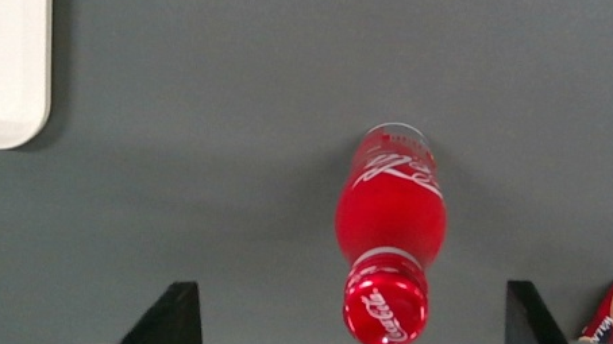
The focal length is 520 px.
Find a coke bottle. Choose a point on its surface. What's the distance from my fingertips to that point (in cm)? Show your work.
Where the fingertips would meet: at (347, 291), depth: about 15.5 cm
Coke bottle: at (390, 216), depth: about 21.6 cm
Ahead = object depth - fingertip depth = 21.6 - 15.5 = 6.1 cm
Right of the fingertips: about 1.4 cm
Down from the fingertips: about -1.0 cm
Distance = sqrt(ahead^2 + right^2 + down^2) = sqrt(6.1^2 + 1.4^2 + (-1.0)^2) = 6.3 cm
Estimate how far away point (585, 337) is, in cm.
36.1
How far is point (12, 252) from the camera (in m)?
0.36
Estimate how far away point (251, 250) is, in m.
0.36
